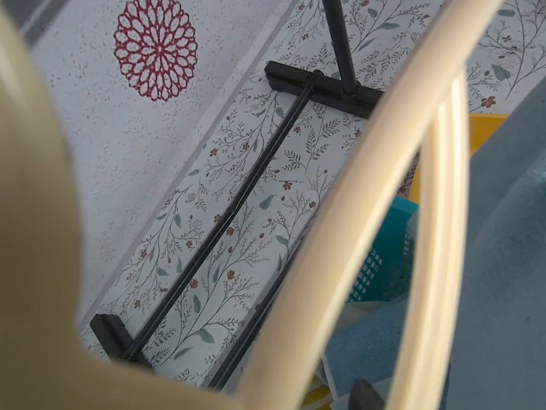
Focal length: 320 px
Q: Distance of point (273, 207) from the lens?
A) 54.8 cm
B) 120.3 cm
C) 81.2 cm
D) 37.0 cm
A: A) 54.8 cm
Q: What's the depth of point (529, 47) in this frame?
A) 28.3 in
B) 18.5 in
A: B) 18.5 in
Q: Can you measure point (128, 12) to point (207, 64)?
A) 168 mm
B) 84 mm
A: A) 168 mm
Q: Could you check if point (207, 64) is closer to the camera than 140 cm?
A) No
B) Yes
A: B) Yes
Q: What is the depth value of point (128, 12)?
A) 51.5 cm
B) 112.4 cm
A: A) 51.5 cm
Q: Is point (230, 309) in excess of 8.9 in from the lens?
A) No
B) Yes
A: B) Yes
